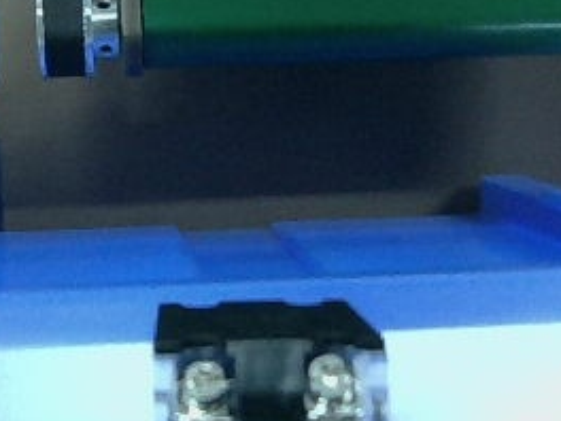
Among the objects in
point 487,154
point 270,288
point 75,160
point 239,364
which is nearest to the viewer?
point 239,364

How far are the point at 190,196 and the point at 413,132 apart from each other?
8.0cm

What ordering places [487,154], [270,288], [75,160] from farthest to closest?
1. [487,154]
2. [75,160]
3. [270,288]

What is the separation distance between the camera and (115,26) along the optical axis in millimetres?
257

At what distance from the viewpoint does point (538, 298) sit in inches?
8.75

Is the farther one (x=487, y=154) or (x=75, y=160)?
(x=487, y=154)

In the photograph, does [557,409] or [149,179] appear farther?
[557,409]

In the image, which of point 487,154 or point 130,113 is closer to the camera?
point 130,113

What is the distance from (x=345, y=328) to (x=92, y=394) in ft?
0.677

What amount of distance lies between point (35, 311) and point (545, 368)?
0.696 feet

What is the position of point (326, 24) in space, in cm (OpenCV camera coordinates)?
(1.2, -4.9, 26.1)

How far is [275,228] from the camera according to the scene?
33.4 centimetres

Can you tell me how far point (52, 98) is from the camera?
322 millimetres

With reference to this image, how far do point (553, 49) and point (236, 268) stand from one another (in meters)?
0.107

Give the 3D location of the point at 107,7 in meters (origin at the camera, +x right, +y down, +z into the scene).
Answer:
(-0.046, -0.054, 0.257)

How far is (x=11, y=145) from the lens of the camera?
0.323 metres

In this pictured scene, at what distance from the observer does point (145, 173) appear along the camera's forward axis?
0.331 m

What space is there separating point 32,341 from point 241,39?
0.100 meters

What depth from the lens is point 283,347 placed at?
0.136m

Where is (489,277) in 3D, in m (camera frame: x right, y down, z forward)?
(0.045, 0.014, 0.220)

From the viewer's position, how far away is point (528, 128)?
0.351 meters

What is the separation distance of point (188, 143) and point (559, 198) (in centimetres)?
11.9

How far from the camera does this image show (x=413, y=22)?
0.265 m
